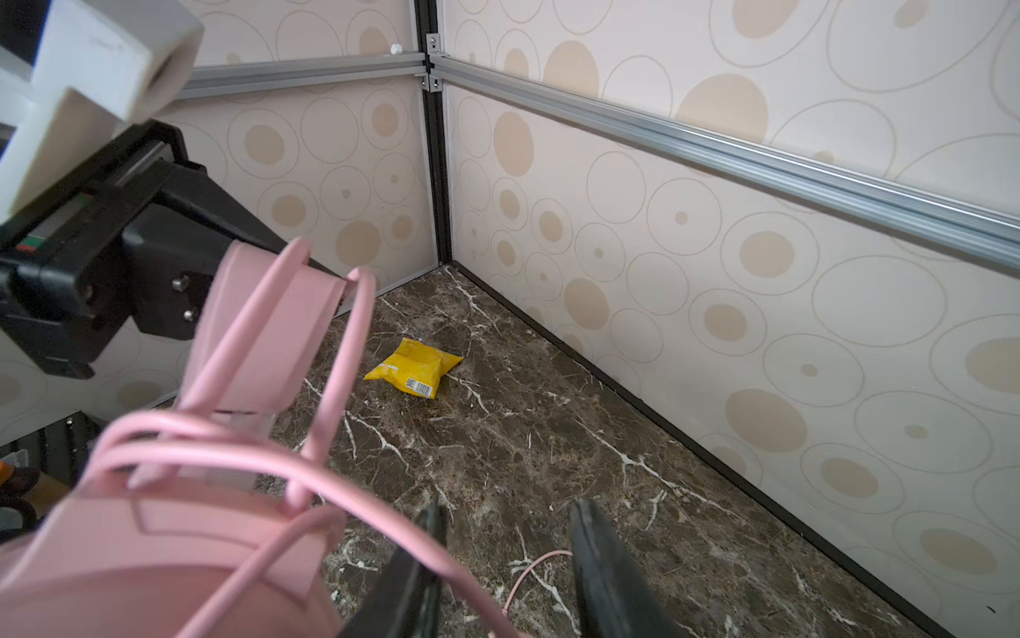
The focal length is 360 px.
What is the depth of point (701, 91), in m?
0.422
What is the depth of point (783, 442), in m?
0.535
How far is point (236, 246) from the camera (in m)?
0.153
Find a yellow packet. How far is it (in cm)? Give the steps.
Pixel: (412, 368)
Edge pixels: (405, 392), (421, 343)
Apparent size = sqrt((421 - 405)**2 + (392 - 343)**2) = 52 px
Real size ~ 9.7 cm
Depth = focal length * real size / apparent size = 360 * 9.7 / 52 = 67.2 cm
